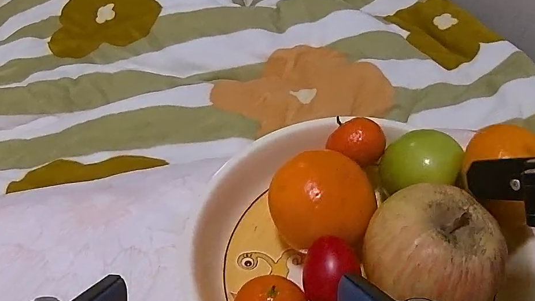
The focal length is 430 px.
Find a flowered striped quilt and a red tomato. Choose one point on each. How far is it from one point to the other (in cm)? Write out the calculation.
Flowered striped quilt: pixel (41, 85), depth ≈ 71.7 cm
Red tomato: pixel (331, 258), depth ≈ 19.5 cm
Gap across the image ≈ 44.7 cm
Depth gap = 71.7 - 19.5 = 52.2 cm
Distance = √(gap across the image² + depth gap²) = √(44.7² + 52.2²) = 68.7 cm
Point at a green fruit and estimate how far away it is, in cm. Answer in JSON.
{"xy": [424, 156], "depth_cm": 23.0}
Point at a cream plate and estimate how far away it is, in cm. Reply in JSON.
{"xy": [234, 245], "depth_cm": 25.6}
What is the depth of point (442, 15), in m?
0.754
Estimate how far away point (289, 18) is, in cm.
75.4
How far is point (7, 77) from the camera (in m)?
0.761
